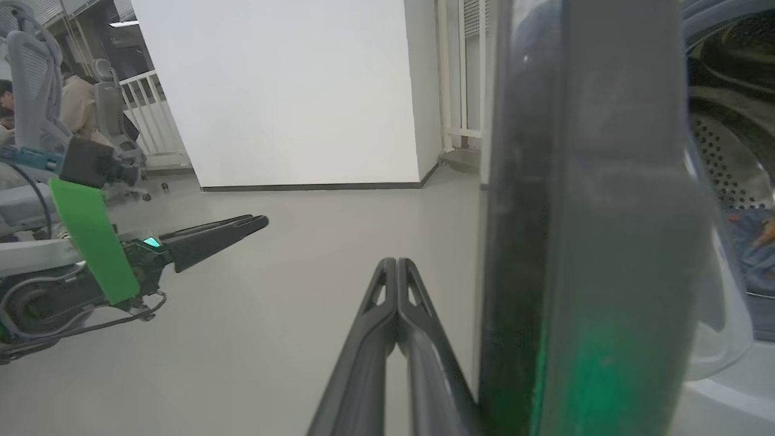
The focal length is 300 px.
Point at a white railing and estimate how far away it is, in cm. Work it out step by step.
Position in the image: (146, 109)
Endpoints: (134, 76), (168, 165)
Span in pixels = √((168 − 134)² + (165 − 76)²) = 95 px
Actual span ≈ 72.0 cm
Depth = focal length × actual span / span in pixels = 300 × 72.0 / 95 = 227.4 cm
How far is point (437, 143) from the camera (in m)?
1.765
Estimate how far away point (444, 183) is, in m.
1.644
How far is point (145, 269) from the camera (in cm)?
25.5
